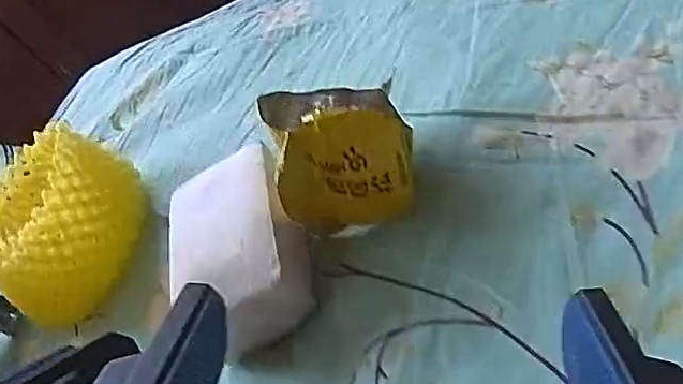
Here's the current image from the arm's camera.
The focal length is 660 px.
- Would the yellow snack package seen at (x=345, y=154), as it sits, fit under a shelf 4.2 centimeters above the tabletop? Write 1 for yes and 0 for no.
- 0
